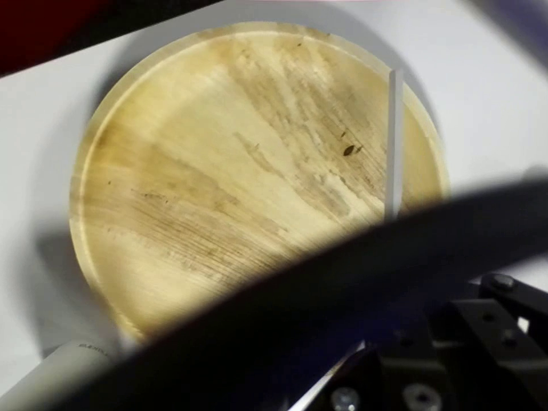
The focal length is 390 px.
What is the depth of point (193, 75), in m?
0.249
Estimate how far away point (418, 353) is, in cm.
8.5
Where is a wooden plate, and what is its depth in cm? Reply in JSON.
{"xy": [198, 160], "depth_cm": 26.9}
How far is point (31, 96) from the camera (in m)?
0.254
